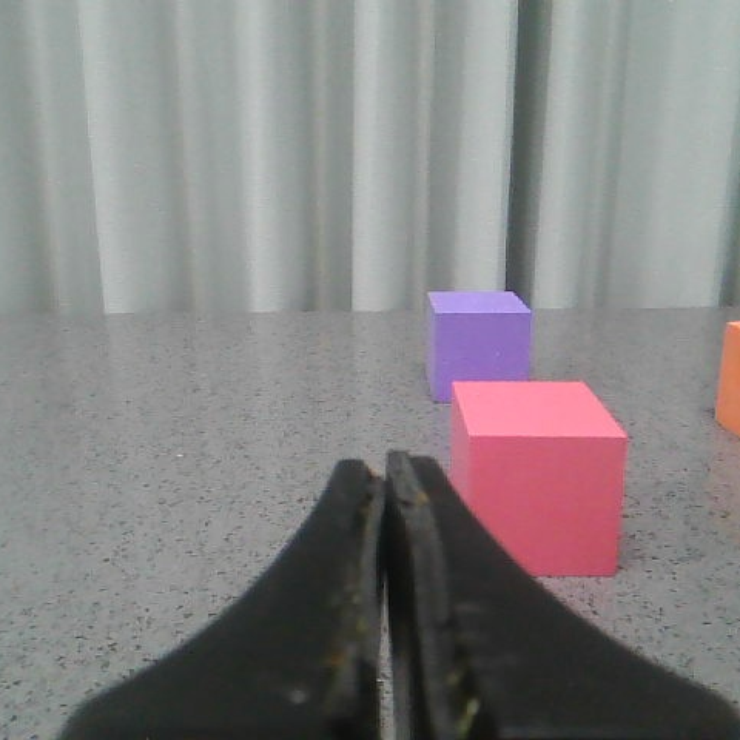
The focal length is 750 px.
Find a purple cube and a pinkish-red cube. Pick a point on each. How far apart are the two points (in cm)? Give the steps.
Purple cube: at (478, 330), depth ≈ 47.5 cm
Pinkish-red cube: at (540, 450), depth ≈ 28.6 cm
Difference in the image plane ≈ 4.7 cm
Depth difference = 47.5 - 28.6 = 18.9 cm
Straight-line distance = √(difference in the image plane² + depth difference²) = √(4.7² + 18.9²) = 19.5 cm
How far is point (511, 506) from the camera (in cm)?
29.4
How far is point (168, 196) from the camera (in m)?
0.706
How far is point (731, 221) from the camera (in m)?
0.729
